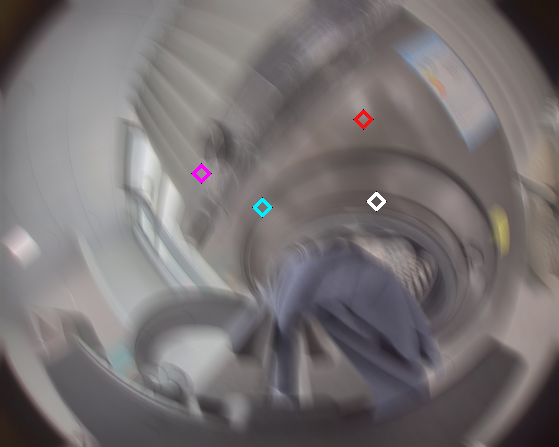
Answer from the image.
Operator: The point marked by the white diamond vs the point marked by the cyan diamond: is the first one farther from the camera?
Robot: no
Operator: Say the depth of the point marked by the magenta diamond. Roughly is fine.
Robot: Roughly 0.23 metres from the viewpoint.
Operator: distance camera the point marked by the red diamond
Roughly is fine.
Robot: Roughly 0.12 metres from the viewpoint.
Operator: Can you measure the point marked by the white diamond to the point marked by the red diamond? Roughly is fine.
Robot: Approximately 0.09 metres.
